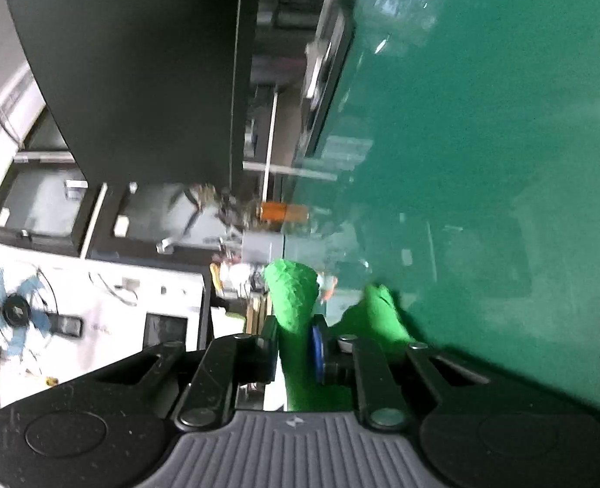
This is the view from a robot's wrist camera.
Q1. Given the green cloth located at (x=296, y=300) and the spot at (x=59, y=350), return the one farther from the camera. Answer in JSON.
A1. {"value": "spot at (x=59, y=350)"}

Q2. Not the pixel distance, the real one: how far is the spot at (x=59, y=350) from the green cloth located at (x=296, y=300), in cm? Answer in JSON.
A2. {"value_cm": 158.2}

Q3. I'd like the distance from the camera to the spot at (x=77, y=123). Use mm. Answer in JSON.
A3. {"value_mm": 399}

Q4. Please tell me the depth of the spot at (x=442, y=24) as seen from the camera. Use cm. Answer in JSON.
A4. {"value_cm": 12.5}

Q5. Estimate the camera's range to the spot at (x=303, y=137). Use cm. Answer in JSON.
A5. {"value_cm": 47.5}

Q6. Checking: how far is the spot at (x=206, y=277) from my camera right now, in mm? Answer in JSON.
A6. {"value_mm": 1167}

